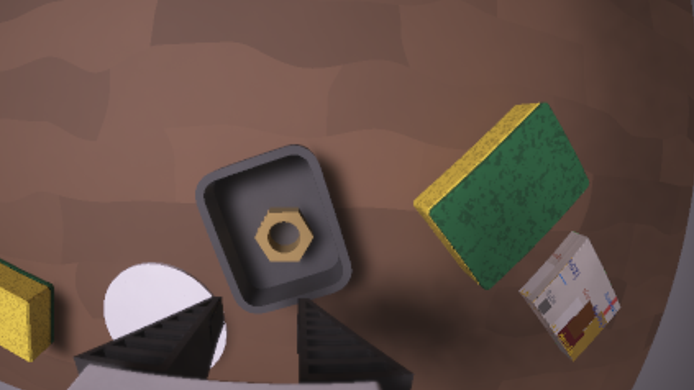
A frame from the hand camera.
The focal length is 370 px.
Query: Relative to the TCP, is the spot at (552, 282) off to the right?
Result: Yes.
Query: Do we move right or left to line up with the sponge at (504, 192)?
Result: Right.
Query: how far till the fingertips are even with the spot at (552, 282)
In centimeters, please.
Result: 7.4 cm.
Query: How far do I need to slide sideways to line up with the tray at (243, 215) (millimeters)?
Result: 20 mm left.
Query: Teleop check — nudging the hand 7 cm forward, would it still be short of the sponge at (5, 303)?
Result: No.
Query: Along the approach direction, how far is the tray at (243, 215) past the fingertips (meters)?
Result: 0.092 m.
